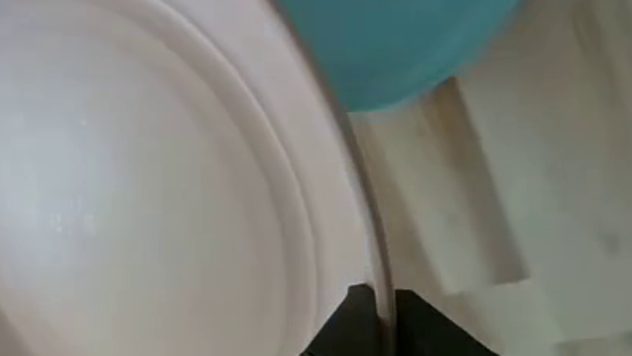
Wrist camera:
What distance separates point (370, 315) from the camera? Measure in cm. No need to be exact. Digits only. -> 9
Nearer to camera: point (580, 19), or point (133, 302)? -> point (133, 302)
In this picture, how far from the camera is point (97, 328)? Measure in cm. No need to be exact. Digits only. -> 17
Could you work out the distance between point (580, 19) and point (237, 184)? Measure in cm. No need to be exact. Digits only. -> 15
Distance of point (335, 122) relative to point (133, 302)? Measure in cm. No need to be exact. Digits only. -> 10
